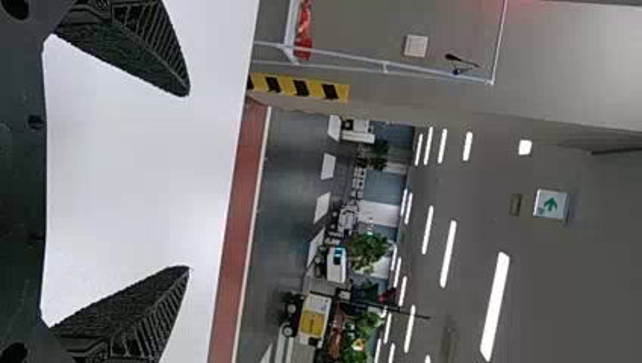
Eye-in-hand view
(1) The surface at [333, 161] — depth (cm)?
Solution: About 805.7 centimeters.
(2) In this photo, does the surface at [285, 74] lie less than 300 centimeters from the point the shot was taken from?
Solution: yes
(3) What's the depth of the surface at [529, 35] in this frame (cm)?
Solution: Somewhere near 185.2 centimeters.
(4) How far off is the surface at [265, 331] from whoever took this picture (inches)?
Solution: Roughly 169.8 inches from the viewpoint.
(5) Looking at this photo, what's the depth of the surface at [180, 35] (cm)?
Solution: Approximately 35.8 centimeters.
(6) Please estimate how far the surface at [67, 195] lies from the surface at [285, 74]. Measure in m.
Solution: Just about 1.953 meters.
